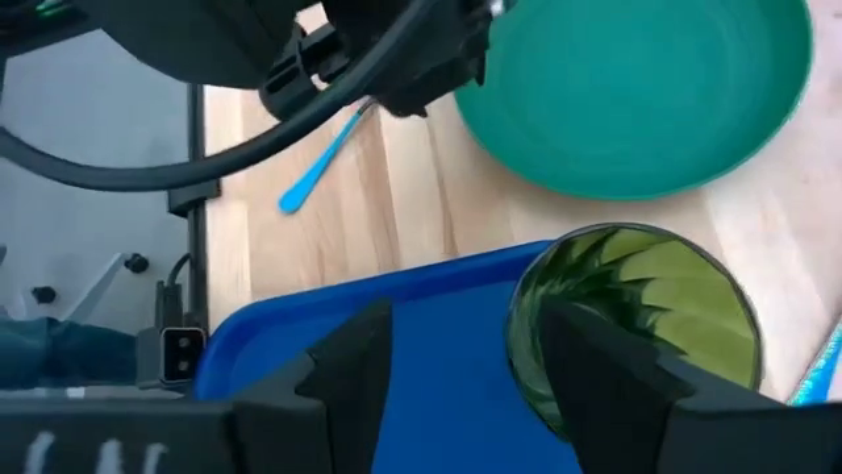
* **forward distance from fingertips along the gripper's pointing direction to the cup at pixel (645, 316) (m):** 0.067
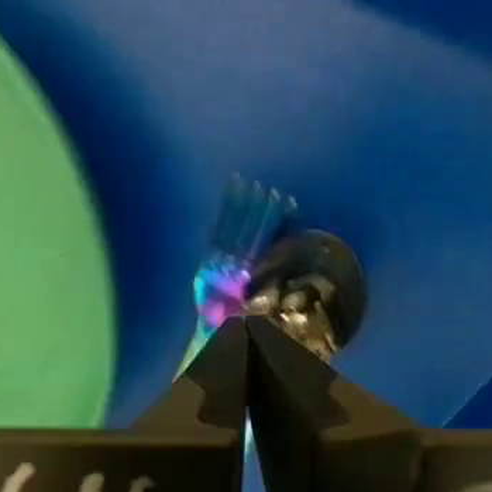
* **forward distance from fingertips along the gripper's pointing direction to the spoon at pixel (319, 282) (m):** 0.049
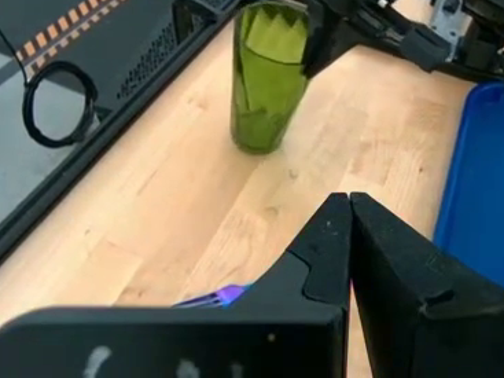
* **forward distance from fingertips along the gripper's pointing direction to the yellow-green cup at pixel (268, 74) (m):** 0.310
